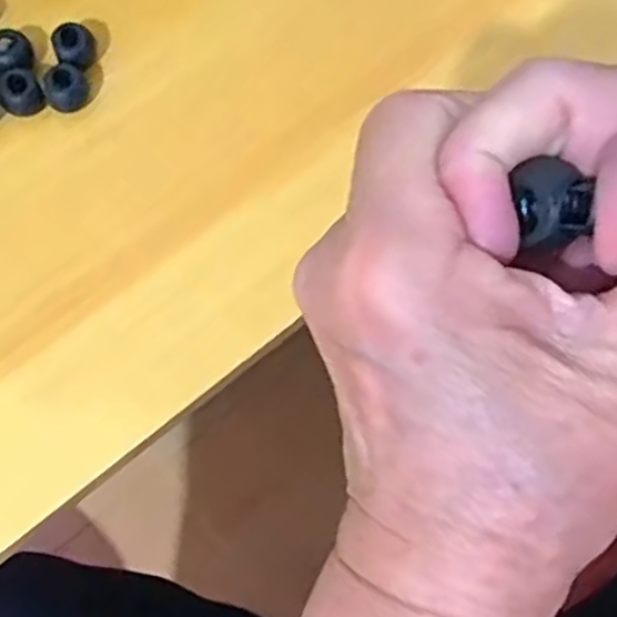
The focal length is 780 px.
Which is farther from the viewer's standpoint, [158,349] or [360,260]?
[158,349]

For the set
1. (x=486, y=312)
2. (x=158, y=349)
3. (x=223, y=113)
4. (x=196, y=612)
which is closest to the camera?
(x=486, y=312)

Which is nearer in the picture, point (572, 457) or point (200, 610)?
point (572, 457)

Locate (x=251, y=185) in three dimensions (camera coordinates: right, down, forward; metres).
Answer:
(-0.022, -0.046, 0.295)

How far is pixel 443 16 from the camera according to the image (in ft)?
1.036

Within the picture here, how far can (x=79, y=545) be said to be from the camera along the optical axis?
2.253 ft

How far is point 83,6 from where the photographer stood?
30.9cm

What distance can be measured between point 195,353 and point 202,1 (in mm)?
143

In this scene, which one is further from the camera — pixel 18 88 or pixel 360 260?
pixel 18 88

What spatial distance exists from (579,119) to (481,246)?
30 mm

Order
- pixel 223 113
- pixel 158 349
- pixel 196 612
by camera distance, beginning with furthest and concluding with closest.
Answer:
pixel 196 612
pixel 223 113
pixel 158 349

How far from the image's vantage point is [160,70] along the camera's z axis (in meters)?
0.304

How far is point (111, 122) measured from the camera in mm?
297

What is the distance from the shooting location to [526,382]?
5.53 inches

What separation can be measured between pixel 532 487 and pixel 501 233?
0.046 meters

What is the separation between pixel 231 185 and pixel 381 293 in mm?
165

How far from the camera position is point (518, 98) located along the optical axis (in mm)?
149

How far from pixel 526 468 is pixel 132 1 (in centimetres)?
25.1

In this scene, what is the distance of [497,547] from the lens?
0.480 ft

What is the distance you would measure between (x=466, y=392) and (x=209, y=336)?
14.8cm

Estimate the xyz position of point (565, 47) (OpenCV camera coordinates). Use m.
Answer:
(0.100, -0.103, 0.321)

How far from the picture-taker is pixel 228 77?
0.304 metres

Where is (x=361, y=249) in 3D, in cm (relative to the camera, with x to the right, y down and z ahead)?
(0.9, -1.1, 14.4)
